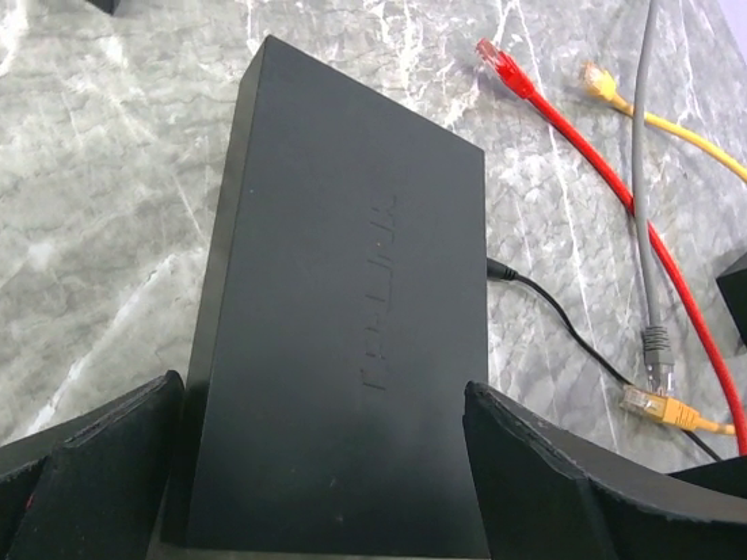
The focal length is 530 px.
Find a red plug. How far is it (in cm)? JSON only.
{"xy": [495, 57], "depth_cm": 27.4}
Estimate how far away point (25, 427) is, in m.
0.133
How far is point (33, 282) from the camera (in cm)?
14.2
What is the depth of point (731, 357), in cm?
35.0
